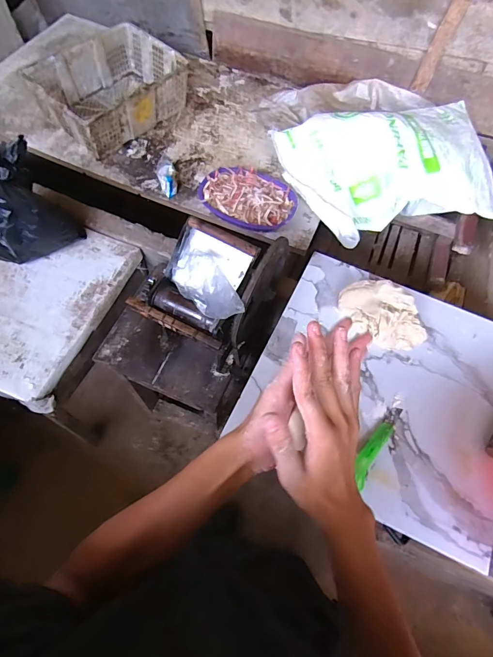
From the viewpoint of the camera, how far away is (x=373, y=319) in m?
0.79

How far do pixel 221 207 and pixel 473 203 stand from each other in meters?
0.80

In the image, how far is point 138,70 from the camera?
4.921ft

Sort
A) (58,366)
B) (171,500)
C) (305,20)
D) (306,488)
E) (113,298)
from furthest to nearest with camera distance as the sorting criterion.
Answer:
(305,20)
(113,298)
(58,366)
(171,500)
(306,488)

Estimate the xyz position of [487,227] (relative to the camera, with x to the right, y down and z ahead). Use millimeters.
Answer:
(841, -352, 1309)

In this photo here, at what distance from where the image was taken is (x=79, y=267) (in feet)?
3.66

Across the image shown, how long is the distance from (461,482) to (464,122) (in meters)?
1.17

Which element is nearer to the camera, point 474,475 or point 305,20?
point 474,475

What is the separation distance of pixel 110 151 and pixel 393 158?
93.0 cm

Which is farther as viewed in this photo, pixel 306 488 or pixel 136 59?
pixel 136 59

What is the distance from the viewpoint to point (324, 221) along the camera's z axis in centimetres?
121.9

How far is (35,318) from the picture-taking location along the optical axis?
1.03 m

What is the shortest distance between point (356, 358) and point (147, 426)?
1271mm

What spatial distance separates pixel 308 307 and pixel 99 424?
3.428 feet

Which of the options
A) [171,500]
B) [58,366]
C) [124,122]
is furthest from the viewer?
[124,122]

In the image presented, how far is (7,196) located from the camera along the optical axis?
94.6cm

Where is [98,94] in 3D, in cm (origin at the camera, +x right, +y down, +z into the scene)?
(-57.1, -90.2, 144.3)

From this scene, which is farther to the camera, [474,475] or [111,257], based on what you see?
[111,257]

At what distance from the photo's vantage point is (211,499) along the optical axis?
36.6 centimetres

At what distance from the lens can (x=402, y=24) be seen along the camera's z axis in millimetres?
1320

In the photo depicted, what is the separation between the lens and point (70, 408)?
1378 mm

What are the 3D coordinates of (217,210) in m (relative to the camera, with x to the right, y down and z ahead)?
(-0.089, -0.365, 1.158)

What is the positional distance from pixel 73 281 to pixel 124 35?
1.02 metres
